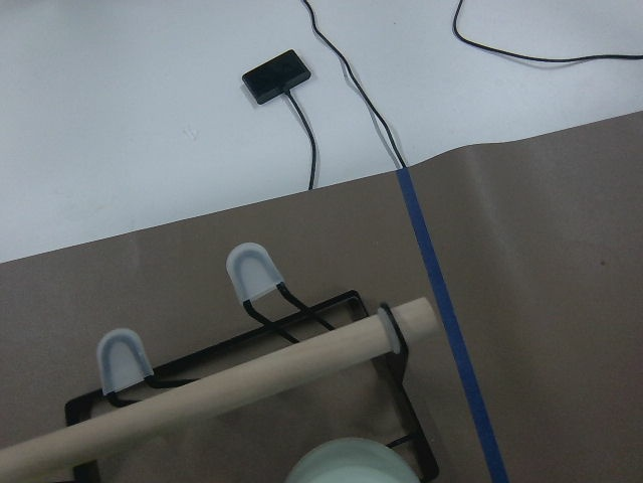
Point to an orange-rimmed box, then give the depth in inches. Not in view.
